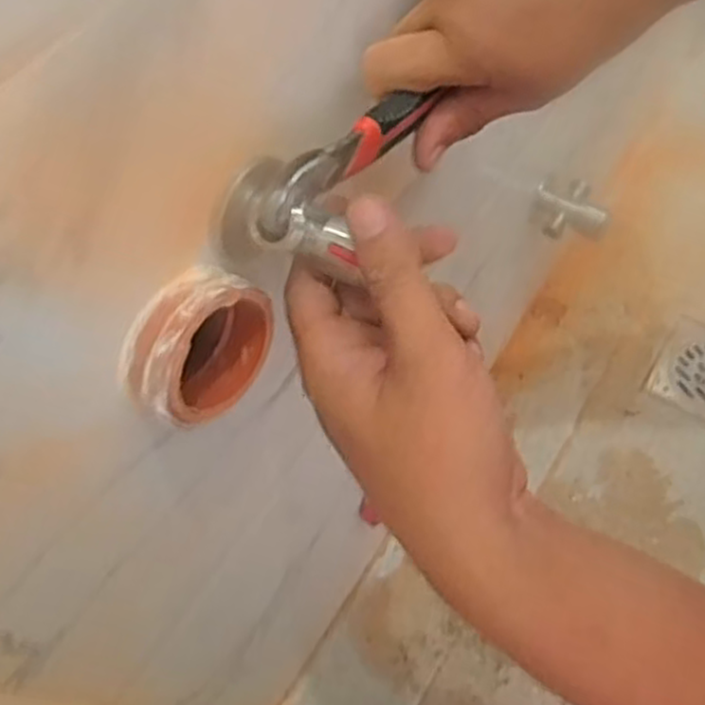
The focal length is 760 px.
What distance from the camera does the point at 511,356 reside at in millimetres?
787

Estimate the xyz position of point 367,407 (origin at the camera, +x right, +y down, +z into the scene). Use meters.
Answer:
(0.007, 0.019, 0.271)

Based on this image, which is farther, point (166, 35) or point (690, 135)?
point (690, 135)

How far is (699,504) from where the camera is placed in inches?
26.55

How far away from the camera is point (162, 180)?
0.29 metres

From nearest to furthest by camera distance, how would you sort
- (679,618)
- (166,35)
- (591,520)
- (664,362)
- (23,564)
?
1. (166,35)
2. (679,618)
3. (23,564)
4. (591,520)
5. (664,362)

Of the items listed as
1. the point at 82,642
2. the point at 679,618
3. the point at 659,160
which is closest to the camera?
the point at 679,618

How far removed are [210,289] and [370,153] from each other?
85 millimetres

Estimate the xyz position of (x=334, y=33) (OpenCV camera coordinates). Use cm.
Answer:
(-0.7, -13.6, 31.8)

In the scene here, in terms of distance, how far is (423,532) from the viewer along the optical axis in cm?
26.2

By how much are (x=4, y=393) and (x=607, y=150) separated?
79.0cm

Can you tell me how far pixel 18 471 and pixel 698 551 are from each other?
57.5 cm

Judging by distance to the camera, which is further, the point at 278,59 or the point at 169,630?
the point at 169,630

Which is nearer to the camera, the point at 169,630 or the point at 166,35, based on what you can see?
the point at 166,35

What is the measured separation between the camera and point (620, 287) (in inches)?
31.66

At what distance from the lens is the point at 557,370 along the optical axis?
769 millimetres

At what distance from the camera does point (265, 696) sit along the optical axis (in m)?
0.68

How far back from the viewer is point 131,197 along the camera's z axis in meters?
0.28

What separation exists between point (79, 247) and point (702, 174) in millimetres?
834

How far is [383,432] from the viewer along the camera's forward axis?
10.47 inches

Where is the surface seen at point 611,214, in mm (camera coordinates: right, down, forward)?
(305, -163, 843)

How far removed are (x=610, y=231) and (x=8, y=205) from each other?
2.378 feet

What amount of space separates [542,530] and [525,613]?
0.103 feet
